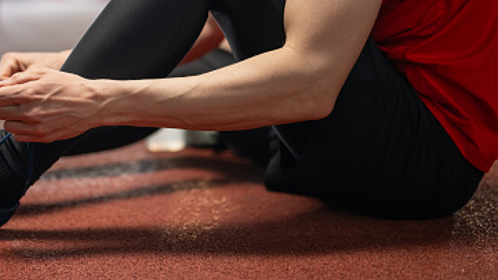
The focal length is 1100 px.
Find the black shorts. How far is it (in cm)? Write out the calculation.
Position in the image: (369, 149)
Opposite edges: (225, 133), (482, 174)
Size in the image = sqrt((482 - 225)^2 + (174 - 133)^2) = 260 px
Actual size ≈ 36.4 cm
Distance = focal length * actual size / size in the image = 1100 * 36.4 / 260 = 154.0 cm
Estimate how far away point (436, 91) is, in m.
1.524
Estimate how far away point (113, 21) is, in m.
1.539
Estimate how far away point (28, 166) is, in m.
1.560
